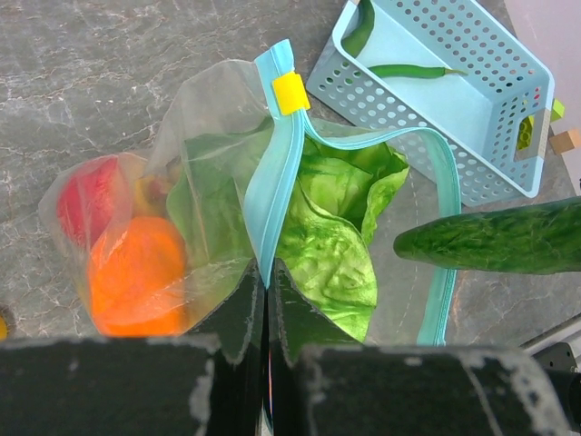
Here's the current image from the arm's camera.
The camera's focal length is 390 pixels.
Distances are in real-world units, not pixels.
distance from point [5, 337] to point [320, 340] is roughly 11.6 inches
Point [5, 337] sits 10.7 inches from the camera.
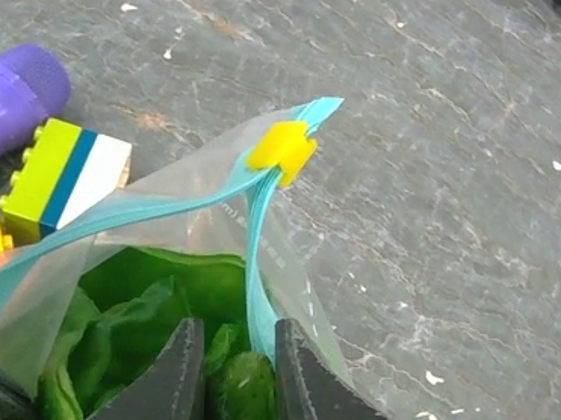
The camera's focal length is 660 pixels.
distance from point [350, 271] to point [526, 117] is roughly 8.1 inches
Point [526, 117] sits 19.7 inches from the camera.
